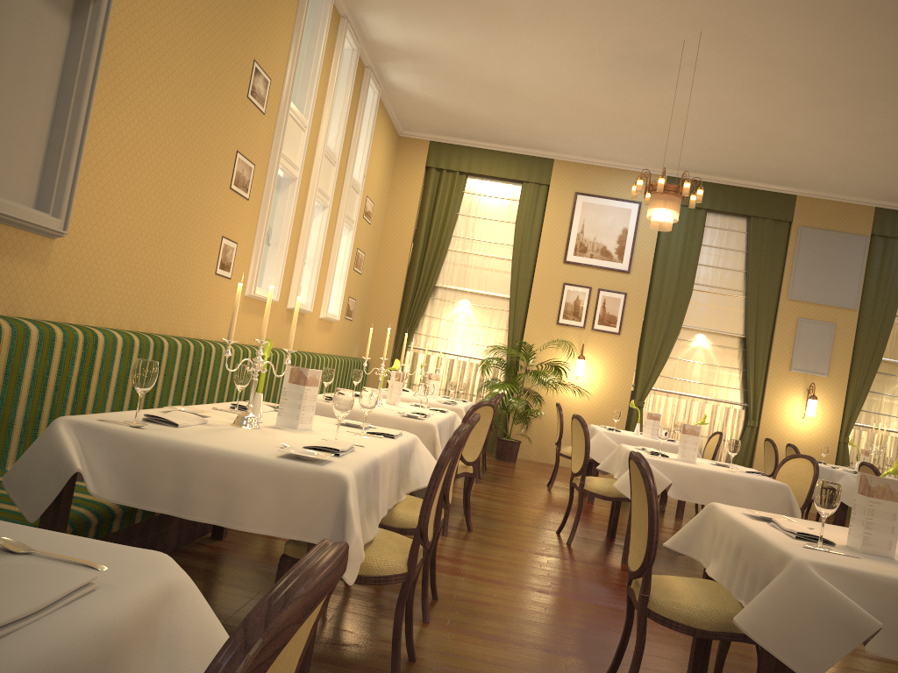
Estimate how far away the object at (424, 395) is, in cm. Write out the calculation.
Endpoints: (425, 382), (421, 408)
Actual span ≈ 19.5 cm
Span in pixels = sqrt((425 - 421)^2 + (408 - 382)^2) = 26 px
Focal length ≈ 780 px
Depth = focal length * actual span / span in pixels = 780 * 19.5 / 26 = 585.0 cm
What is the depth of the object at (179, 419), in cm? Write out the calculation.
Endpoints: (143, 419), (206, 419)
Actual span ≈ 24.3 cm
Span in pixels = 206 - 143 = 63 px
Depth = focal length * actual span / span in pixels = 780 * 24.3 / 63 = 300.9 cm
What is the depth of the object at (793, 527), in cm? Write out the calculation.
Endpoints: (769, 524), (815, 530)
Actual span ≈ 18.4 cm
Span in pixels = sqrt((815 - 769)^2 + (530 - 524)^2) = 46 px
Depth = focal length * actual span / span in pixels = 780 * 18.4 / 46 = 312.0 cm
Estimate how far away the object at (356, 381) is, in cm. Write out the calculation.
Endpoints: (362, 369), (354, 393)
Actual span ≈ 20.4 cm
Span in pixels = sqrt((362 - 354)^2 + (393 - 369)^2) = 25 px
Depth = focal length * actual span / span in pixels = 780 * 20.4 / 25 = 636.5 cm
